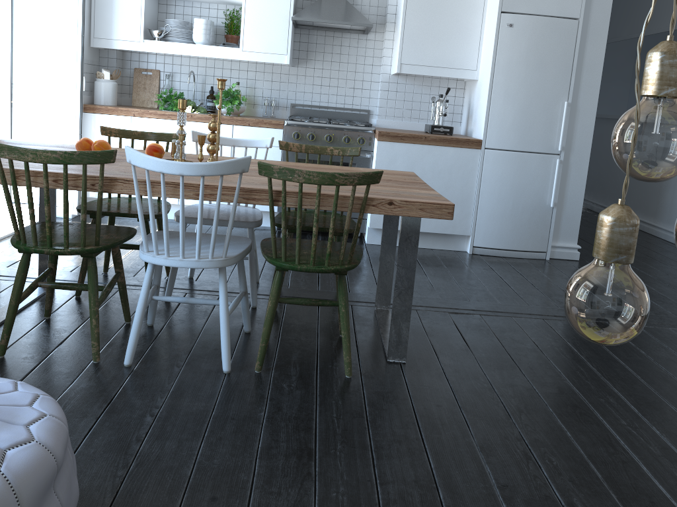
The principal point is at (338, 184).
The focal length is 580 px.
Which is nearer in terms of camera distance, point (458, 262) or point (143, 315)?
point (143, 315)

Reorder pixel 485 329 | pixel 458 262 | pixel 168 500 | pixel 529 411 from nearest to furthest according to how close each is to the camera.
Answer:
pixel 168 500 → pixel 529 411 → pixel 485 329 → pixel 458 262

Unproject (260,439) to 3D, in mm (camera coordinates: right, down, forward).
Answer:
(-243, 800, 1823)

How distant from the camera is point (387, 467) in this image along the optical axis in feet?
5.72

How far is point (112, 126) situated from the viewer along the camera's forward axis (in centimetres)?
458

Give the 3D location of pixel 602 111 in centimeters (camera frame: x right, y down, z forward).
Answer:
(325, -90, 717)

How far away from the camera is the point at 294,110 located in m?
5.08

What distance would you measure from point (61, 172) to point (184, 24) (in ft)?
9.52

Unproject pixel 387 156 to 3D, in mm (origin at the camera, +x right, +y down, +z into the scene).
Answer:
(367, -205, 4339)

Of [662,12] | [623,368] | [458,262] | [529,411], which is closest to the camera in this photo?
[529,411]

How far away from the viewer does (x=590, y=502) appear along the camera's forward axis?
5.42 feet

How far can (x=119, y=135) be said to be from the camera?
3.20 m

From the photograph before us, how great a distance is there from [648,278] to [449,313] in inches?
77.0

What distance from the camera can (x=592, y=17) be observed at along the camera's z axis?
4301 mm

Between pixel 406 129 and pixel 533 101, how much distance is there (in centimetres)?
112

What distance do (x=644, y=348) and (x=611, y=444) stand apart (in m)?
1.05

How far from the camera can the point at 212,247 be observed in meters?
2.17

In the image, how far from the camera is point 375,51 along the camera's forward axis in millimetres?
5049

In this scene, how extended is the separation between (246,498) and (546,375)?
144cm

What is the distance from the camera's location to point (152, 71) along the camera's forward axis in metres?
5.01

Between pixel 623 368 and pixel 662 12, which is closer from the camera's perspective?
pixel 623 368

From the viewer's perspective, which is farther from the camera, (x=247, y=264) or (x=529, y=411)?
(x=247, y=264)

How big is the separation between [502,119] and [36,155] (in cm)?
323
